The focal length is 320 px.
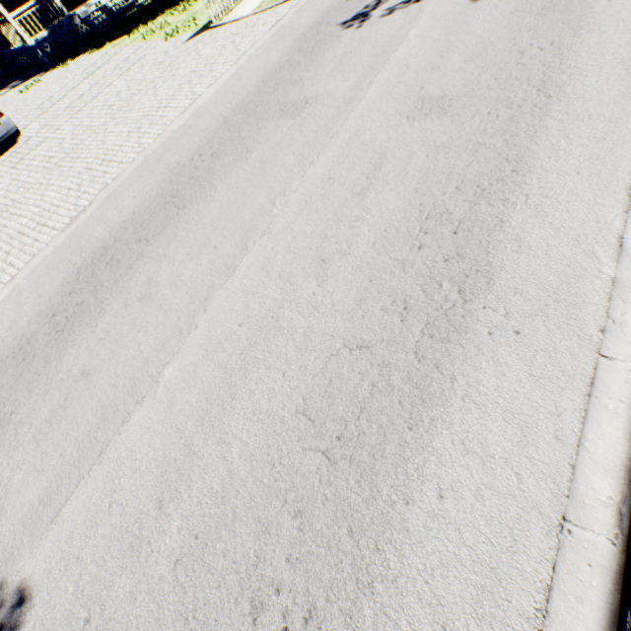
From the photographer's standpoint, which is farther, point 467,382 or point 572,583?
point 467,382

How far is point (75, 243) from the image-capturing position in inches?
242

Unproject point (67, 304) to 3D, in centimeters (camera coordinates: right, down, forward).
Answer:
(-407, -19, 518)

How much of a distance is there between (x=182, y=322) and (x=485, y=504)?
3794mm

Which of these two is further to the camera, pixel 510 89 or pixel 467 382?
pixel 510 89

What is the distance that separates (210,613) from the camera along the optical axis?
98.9 inches

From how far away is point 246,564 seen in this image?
2611 mm

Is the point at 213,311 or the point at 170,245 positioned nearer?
the point at 213,311

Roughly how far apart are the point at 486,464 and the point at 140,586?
10.3 feet

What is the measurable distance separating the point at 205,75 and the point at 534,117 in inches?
334

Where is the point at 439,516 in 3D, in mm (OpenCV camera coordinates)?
(946, 1534, 2412)

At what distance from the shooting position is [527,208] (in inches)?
141

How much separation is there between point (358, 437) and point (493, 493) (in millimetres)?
1096

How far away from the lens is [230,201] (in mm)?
5328

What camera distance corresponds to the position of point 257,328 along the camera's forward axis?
3.80 metres

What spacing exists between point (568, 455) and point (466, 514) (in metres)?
0.89

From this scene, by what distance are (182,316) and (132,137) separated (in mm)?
6438

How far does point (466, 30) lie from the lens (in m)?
5.96

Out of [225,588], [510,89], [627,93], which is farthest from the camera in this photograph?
[510,89]

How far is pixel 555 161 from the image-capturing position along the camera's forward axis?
3809 mm

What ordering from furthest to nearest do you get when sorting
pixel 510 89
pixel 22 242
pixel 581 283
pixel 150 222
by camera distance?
pixel 22 242
pixel 150 222
pixel 510 89
pixel 581 283

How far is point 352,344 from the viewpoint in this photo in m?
3.34

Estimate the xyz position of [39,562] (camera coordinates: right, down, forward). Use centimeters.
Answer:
(-273, 244, 312)
